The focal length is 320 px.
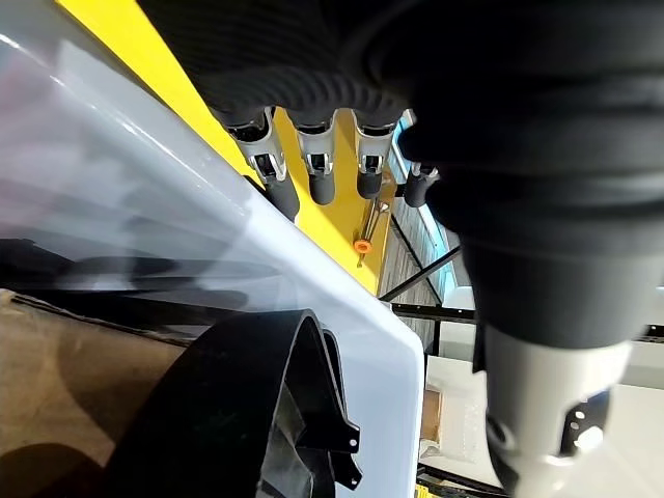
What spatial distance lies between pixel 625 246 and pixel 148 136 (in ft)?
0.286

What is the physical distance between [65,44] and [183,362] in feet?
0.227

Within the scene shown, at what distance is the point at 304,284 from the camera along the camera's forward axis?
143 millimetres

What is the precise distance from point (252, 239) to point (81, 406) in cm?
7.8

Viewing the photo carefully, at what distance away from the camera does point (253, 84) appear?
3.22 inches

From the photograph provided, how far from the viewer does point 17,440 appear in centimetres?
9.0

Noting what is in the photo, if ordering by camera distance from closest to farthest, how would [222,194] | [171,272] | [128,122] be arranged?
[128,122] < [222,194] < [171,272]

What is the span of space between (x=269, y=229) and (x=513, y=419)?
0.085m

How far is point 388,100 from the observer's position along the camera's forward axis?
82 millimetres

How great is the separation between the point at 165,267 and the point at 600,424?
13.1 centimetres

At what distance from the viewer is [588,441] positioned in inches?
3.04

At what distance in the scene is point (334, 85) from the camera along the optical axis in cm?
7.7

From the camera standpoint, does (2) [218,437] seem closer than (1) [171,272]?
Yes

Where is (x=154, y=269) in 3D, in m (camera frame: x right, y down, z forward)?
(-0.064, 0.001, 0.114)

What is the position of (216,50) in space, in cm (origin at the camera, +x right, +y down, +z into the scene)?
(-2.7, -4.8, 7.2)

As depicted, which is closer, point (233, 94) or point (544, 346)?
point (544, 346)

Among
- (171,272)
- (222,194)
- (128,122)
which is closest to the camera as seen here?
(128,122)

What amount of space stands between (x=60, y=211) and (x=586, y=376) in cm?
12.5

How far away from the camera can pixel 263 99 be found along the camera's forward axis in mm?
88

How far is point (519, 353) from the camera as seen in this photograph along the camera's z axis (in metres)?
0.070

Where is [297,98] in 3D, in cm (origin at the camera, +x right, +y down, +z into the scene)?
(-1.1, -4.4, 8.5)

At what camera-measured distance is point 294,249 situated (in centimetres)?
12.0
